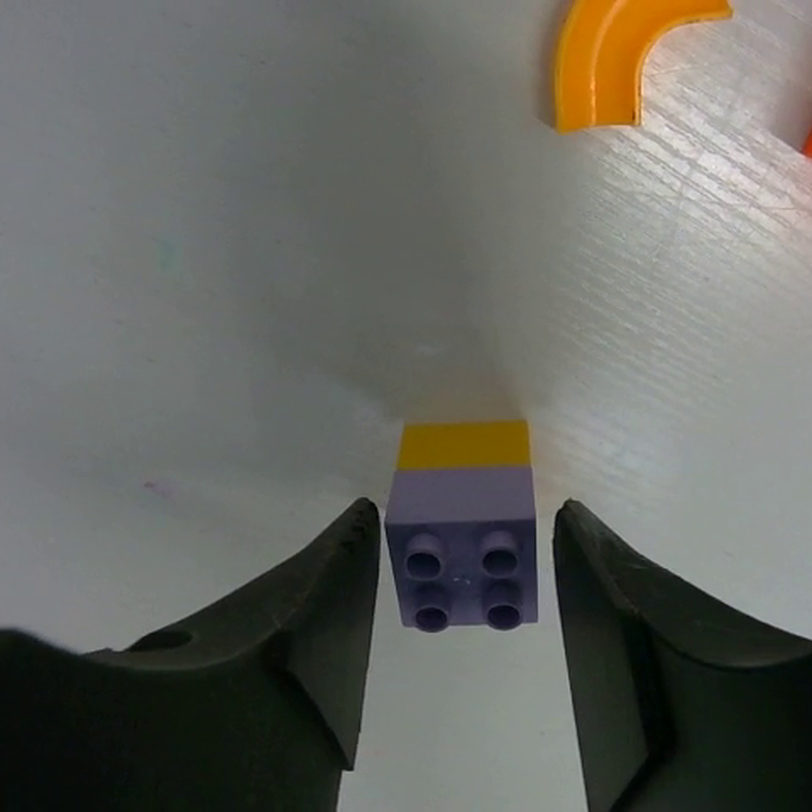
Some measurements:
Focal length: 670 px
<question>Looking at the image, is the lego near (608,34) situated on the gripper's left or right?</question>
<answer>Easy: right.</answer>
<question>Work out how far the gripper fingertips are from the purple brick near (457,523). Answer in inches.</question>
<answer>It measures 0.6 inches.</answer>
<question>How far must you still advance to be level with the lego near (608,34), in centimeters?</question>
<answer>About 4.8 centimeters along the axis.</answer>
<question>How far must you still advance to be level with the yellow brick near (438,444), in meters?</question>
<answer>About 0.019 meters.</answer>
